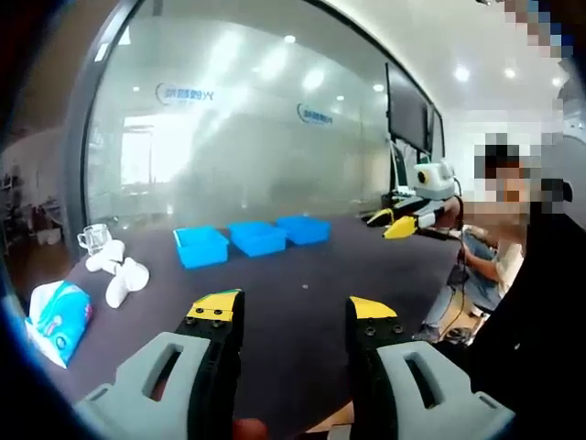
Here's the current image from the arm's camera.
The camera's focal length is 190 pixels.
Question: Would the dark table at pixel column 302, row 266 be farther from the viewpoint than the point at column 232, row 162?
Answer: no

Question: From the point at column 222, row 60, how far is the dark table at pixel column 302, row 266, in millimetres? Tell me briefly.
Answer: roughly 840 millimeters

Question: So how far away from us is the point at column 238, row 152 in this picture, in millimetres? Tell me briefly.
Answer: Roughly 716 millimeters.

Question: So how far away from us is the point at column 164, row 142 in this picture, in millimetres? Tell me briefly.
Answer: Looks like 540 millimeters.

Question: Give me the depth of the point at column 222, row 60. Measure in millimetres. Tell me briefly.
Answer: Maybe 576 millimeters.

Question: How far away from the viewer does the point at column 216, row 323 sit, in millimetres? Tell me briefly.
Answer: Approximately 75 millimeters.

